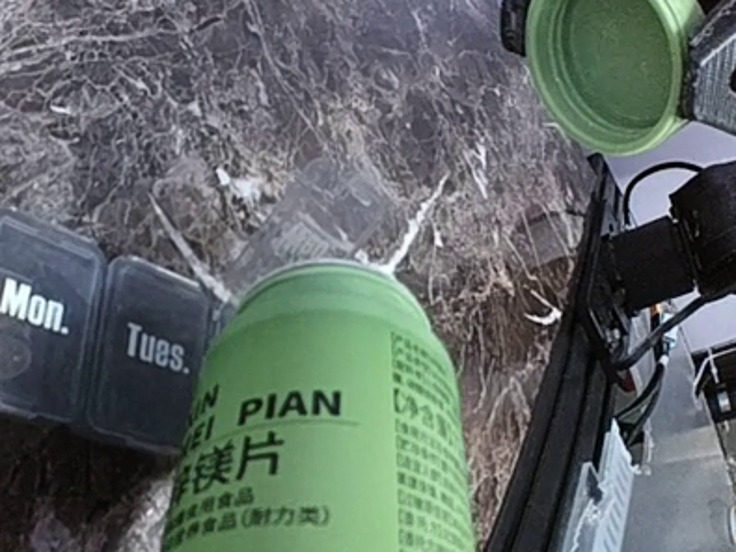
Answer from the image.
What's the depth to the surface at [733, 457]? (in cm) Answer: Approximately 76.4 cm.
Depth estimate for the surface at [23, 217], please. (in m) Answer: Approximately 0.113 m.
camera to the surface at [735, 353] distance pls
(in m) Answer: Approximately 0.684 m.
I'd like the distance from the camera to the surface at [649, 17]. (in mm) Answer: Approximately 138 mm.
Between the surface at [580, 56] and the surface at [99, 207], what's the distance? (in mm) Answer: Approximately 131 mm.
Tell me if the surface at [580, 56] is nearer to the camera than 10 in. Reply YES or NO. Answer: YES.
